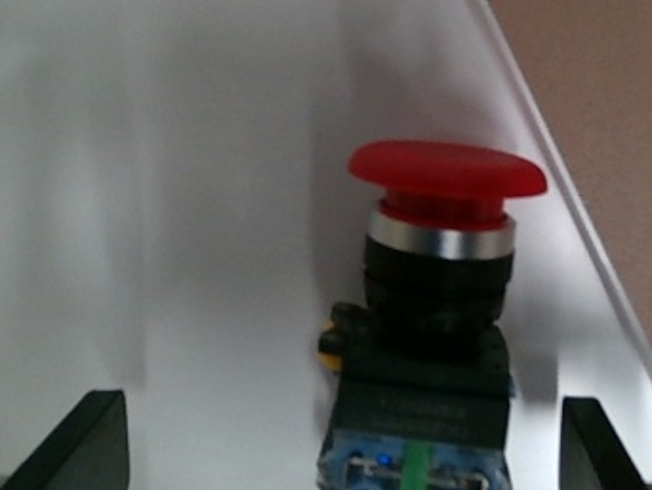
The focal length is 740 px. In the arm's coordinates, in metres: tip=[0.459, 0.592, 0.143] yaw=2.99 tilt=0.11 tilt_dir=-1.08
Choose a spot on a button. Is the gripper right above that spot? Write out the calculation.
Button: pixel (426, 344)
Going straight down, the gripper lands at: (350, 414)
Gap right in the picture ~ 0.018 m
Gap up in the picture ~ 0.021 m
Picture right, in the arm's axes = (cos(yaw), sin(yaw)) = (cos(2.99), sin(2.99)) = (-0.989, 0.151)
Picture up, in the arm's axes = (-sin(yaw), cos(yaw)) = (-0.151, -0.989)
Move = gap right * picture right + gap up * picture up = 0.018 * (-0.989, 0.151) + 0.021 * (-0.151, -0.989) = (-0.021, -0.018) m
Goal = tip + move = (0.459, 0.592) + (-0.021, -0.018) = (0.438, 0.574) m
Length of the move = sqrt((-0.021)**2 + (-0.018)**2) = 0.028 m
Lined up (within 0.02 m)? 0.028 >= 0.02, so no
